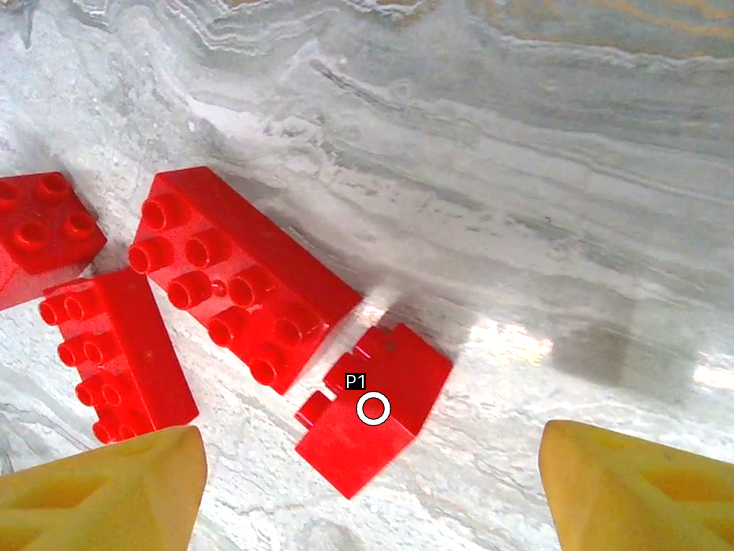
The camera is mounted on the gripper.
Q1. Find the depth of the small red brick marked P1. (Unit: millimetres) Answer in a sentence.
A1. Looking through the camera, the small red brick marked P1 is about 99 mm away.

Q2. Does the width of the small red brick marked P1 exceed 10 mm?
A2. Yes

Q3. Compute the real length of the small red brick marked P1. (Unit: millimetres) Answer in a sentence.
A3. The longest visible dimension of the small red brick marked P1 is 42 mm.

